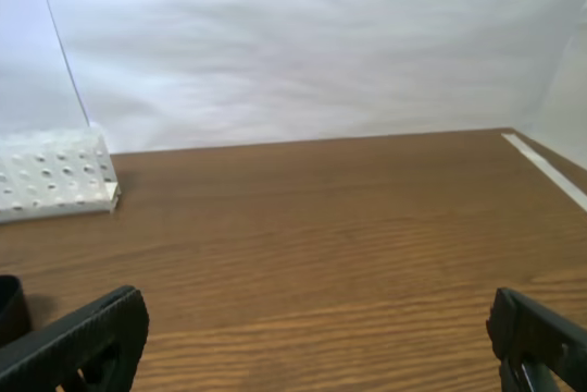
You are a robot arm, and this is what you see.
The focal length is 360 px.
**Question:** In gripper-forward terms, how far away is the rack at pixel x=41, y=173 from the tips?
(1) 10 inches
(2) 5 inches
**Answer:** 1

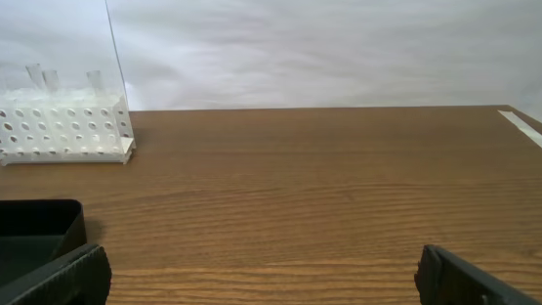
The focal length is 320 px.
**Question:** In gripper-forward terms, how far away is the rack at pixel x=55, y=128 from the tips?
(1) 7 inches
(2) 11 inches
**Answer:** 2

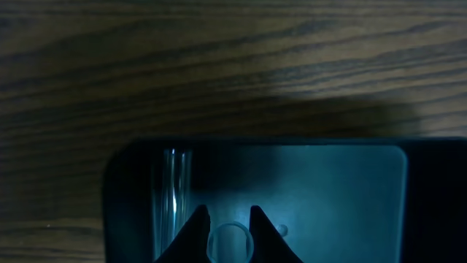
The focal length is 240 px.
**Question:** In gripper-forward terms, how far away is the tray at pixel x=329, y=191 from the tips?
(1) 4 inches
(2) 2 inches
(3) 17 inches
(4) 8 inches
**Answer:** 2

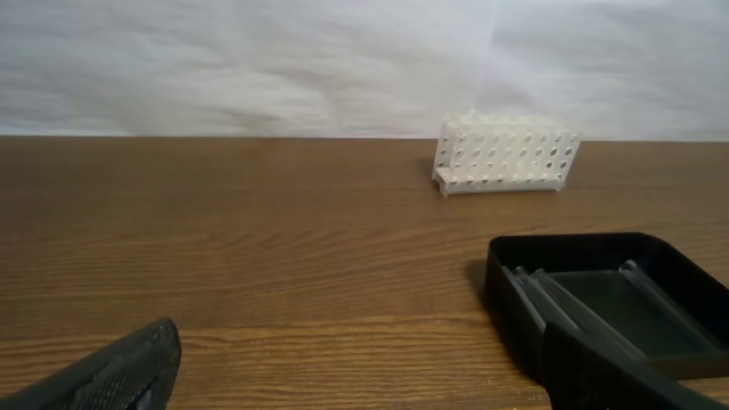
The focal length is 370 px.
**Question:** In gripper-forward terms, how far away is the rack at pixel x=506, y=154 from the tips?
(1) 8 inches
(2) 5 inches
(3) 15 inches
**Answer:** 3

